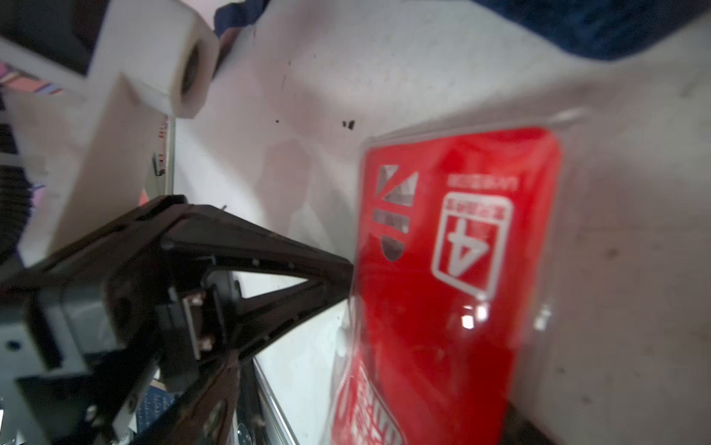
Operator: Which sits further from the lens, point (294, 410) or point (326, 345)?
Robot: Point (294, 410).
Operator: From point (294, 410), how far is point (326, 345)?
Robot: Around 7 cm.
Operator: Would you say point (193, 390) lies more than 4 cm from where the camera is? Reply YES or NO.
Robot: YES.
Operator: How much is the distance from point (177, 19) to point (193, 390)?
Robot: Around 11 cm.
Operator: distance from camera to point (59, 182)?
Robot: Around 8 cm.
